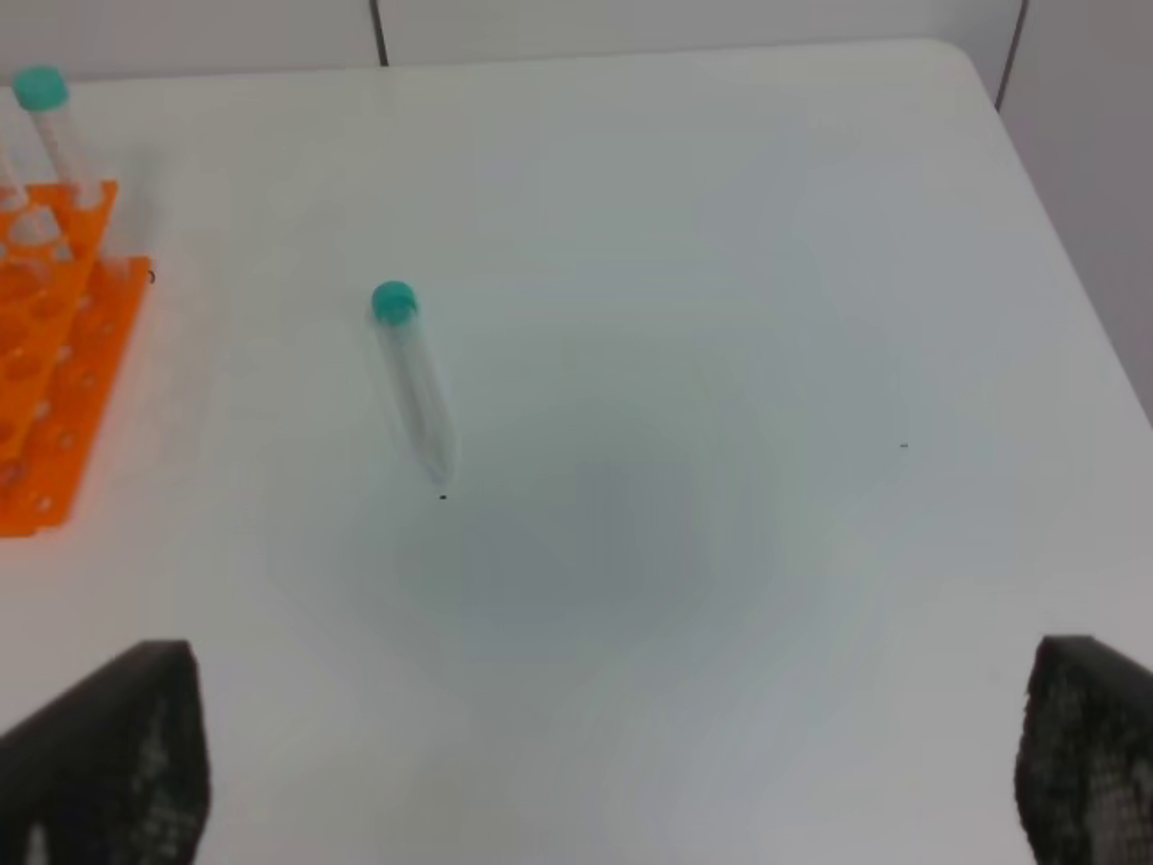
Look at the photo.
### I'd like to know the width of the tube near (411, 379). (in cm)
About 2 centimeters.

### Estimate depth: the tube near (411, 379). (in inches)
20 inches from the camera.

